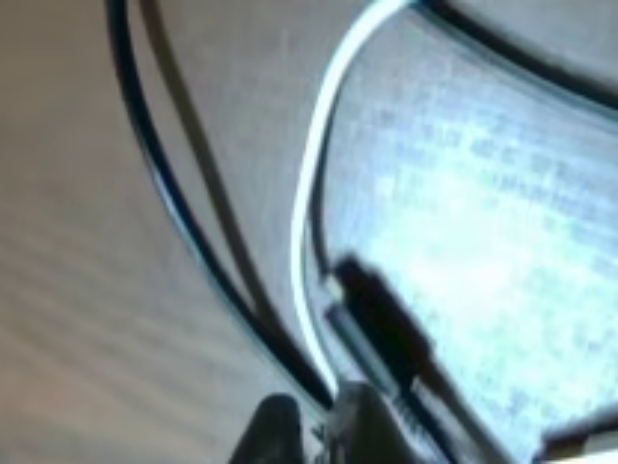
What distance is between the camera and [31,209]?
0.760ft

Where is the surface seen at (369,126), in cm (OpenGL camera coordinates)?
(1.2, 2.0, -18.3)

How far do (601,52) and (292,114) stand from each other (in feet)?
0.199

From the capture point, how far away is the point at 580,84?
0.162 metres

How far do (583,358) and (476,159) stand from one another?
0.043 meters

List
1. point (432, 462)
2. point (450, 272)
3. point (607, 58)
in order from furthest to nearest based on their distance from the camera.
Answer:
point (432, 462), point (450, 272), point (607, 58)

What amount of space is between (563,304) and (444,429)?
0.134 ft

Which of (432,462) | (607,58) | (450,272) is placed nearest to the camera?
(607,58)

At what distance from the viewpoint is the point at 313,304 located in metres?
0.206

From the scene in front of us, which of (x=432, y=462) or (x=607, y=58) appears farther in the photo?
(x=432, y=462)

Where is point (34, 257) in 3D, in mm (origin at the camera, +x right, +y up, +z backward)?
(-67, -6, -238)

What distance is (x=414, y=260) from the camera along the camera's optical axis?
19.1cm

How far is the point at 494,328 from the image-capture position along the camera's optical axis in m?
0.190

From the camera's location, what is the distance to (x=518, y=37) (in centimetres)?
16.4

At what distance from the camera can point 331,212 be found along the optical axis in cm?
19.5

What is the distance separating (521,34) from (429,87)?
20 millimetres

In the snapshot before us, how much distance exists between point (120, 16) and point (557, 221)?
97 mm

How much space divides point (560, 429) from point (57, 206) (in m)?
0.122

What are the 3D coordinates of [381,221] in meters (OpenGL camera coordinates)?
(0.014, 0.002, -0.191)

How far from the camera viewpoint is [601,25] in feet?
0.514

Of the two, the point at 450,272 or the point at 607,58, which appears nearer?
the point at 607,58

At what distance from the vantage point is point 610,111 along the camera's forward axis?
0.533 feet
